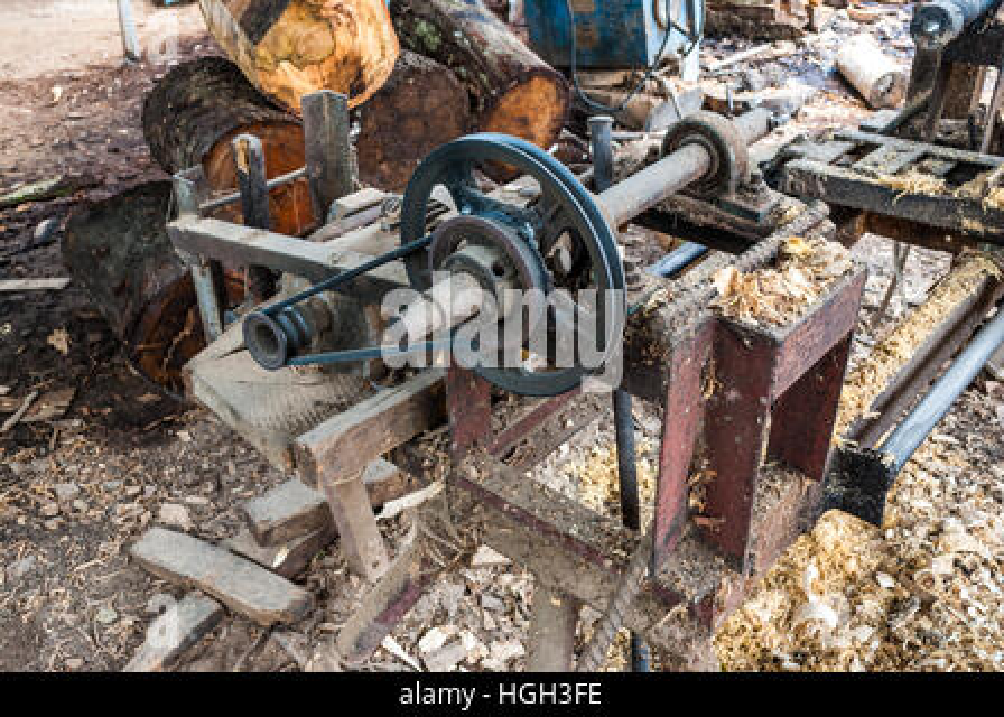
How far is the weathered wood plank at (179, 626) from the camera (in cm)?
314.5
